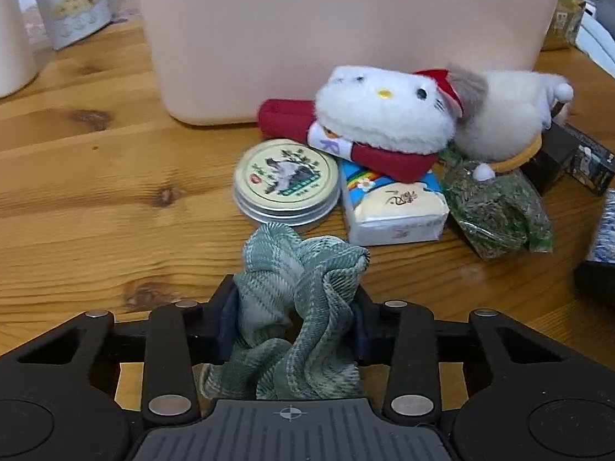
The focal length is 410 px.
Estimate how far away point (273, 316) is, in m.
0.128
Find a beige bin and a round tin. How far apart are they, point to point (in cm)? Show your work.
Beige bin: pixel (254, 4), depth: about 19.3 cm
Round tin: pixel (288, 183), depth: about 19.8 cm
Gap in the image plane: about 9.2 cm
Depth gap = 19.8 - 19.3 = 0.5 cm
Distance = sqrt(gap in the image plane^2 + depth gap^2) = sqrt(9.2^2 + 0.5^2) = 9.2 cm
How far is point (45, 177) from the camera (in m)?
0.231
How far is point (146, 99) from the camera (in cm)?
29.2
